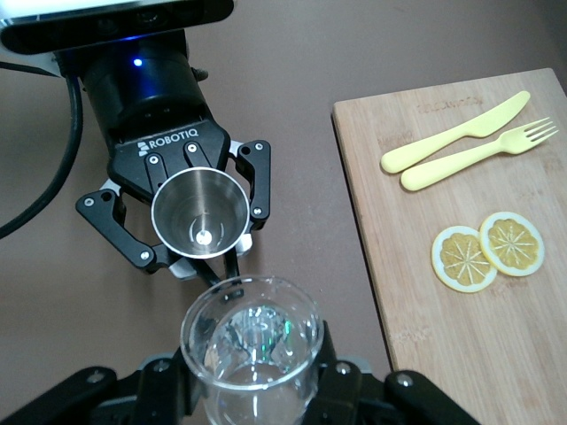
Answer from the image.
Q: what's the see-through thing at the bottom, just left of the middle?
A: a clear drinking glass
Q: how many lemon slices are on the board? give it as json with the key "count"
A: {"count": 2}
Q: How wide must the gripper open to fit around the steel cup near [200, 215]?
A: About 4.8 cm.
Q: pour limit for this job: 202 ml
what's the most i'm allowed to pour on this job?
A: 202 ml
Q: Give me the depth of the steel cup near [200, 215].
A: About 19.1 cm.
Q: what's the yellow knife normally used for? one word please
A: cutting
